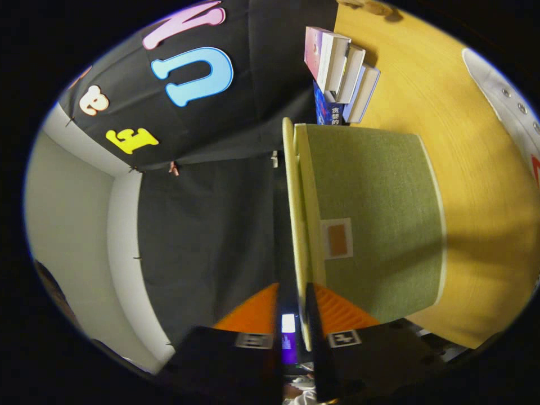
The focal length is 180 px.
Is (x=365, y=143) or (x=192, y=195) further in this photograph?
(x=192, y=195)

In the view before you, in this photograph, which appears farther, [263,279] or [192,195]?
[192,195]

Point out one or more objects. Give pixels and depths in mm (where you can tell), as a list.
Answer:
- storage box (380,225): 155 mm
- wooden table (470,169)

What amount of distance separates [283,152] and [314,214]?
0.988 meters

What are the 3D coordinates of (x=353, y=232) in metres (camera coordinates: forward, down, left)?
(0.157, 0.031, -0.077)

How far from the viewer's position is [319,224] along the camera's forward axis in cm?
15.9

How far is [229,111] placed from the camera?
2.529 feet

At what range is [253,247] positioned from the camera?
97.2 centimetres

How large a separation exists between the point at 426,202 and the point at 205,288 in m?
1.144

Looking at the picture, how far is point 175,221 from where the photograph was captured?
1.081 metres

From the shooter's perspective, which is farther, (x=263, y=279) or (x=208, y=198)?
(x=208, y=198)

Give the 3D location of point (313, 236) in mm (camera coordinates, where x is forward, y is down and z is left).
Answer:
(155, 34, -37)

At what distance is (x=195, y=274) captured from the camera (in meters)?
0.981

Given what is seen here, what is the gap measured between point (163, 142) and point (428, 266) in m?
1.267

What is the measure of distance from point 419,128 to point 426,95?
60 millimetres

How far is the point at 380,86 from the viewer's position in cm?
22.7

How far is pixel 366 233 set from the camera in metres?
0.155

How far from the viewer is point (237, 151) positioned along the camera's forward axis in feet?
3.575
